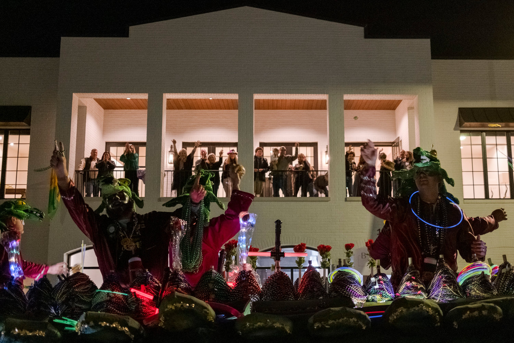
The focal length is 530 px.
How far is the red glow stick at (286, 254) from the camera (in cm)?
361.9
